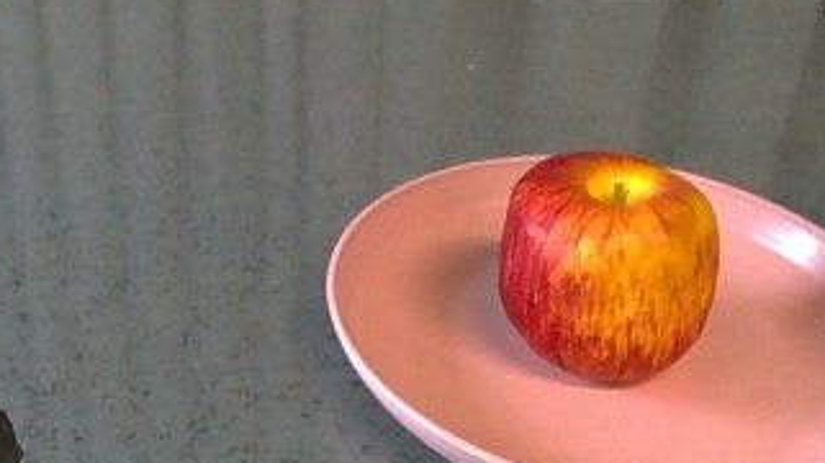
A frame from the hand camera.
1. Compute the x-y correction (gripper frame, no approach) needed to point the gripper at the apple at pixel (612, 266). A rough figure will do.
It's 7cm to the right and 10cm down.
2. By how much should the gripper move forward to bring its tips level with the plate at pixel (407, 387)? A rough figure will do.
Estimated 17cm.
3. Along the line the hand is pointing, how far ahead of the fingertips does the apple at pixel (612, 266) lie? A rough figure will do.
I'd say 18cm.
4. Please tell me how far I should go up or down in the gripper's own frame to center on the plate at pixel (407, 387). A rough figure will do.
Move 14cm down.
